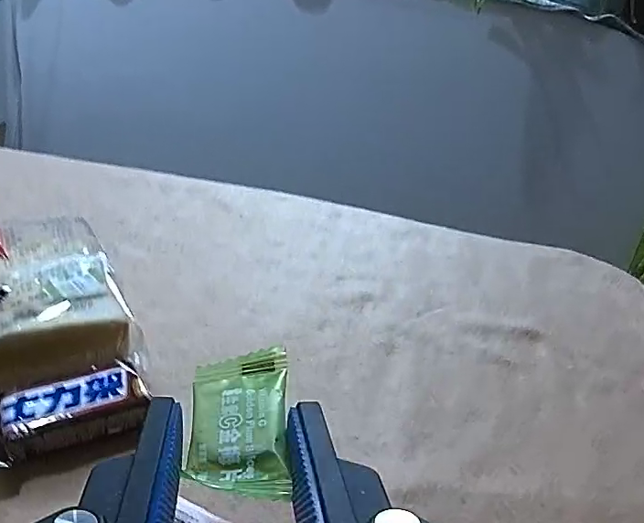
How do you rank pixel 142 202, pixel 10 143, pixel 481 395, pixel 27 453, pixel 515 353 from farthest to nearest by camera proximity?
pixel 10 143 > pixel 142 202 > pixel 515 353 > pixel 481 395 > pixel 27 453

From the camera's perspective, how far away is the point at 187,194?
40.8 cm

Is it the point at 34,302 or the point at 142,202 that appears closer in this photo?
the point at 34,302

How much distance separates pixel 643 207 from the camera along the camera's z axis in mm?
844

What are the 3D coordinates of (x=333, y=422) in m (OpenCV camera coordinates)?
(0.006, 0.071, 0.241)

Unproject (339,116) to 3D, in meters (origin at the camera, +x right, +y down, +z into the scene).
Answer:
(0.030, -0.211, 0.807)

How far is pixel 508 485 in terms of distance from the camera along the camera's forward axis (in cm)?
22.4

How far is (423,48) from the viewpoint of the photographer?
0.754 m

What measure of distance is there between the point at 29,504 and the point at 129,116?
0.755 metres

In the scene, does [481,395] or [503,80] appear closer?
[481,395]

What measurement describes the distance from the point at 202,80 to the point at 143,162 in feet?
0.559

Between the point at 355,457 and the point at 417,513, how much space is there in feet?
0.120

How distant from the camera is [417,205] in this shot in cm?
86.4

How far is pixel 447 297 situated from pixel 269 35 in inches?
21.84

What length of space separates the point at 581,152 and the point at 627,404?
2.050ft

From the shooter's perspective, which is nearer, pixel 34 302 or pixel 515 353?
pixel 34 302

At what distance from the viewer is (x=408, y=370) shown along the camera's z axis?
28.2cm

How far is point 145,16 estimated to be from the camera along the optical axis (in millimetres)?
750

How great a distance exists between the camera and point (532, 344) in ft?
1.049

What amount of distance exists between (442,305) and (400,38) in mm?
535

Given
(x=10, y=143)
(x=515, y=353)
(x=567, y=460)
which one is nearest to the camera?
(x=567, y=460)

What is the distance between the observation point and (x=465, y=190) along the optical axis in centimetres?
84.8

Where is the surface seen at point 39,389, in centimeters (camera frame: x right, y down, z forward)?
(-10.8, 5.0, 19.4)
